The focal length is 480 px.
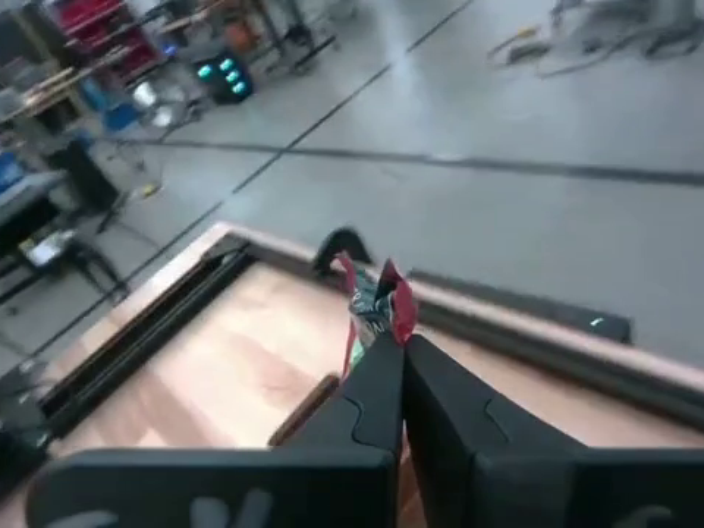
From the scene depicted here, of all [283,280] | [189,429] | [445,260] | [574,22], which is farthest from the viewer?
[574,22]

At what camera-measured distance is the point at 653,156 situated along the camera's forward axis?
1806 mm

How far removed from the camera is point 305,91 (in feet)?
13.323

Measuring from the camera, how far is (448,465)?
2.78 inches

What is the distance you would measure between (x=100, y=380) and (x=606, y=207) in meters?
1.701

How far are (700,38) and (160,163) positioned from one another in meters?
3.788

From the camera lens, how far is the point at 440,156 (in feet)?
7.994

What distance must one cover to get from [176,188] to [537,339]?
3480 mm

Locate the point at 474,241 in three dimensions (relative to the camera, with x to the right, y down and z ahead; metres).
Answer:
(0.474, -0.088, 1.846)

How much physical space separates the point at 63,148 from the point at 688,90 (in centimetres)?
366.8

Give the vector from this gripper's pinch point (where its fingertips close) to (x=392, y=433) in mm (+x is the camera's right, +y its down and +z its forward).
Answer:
(-6, 3, -46)

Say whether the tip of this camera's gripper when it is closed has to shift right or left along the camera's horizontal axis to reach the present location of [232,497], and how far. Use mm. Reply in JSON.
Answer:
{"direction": "left", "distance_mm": 20}

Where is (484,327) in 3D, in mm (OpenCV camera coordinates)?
(111, 53, 399)

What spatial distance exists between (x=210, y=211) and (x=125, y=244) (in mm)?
615

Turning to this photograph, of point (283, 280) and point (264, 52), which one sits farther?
point (264, 52)

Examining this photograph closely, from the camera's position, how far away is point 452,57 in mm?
3428

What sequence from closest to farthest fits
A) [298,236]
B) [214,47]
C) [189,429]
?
[189,429] < [298,236] < [214,47]

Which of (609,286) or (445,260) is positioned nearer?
(609,286)

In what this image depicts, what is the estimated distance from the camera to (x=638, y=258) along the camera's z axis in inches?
58.11

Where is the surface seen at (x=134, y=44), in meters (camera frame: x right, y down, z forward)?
(-1.853, -1.865, 4.052)

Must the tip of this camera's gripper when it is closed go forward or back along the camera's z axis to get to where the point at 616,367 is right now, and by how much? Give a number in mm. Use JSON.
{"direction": "forward", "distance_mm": 214}

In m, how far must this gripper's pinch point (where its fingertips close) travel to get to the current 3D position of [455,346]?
0.315

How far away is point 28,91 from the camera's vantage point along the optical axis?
12.209 ft

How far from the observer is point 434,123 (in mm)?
2765

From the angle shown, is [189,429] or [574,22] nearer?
[189,429]

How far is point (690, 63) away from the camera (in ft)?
7.101

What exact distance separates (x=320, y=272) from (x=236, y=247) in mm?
178
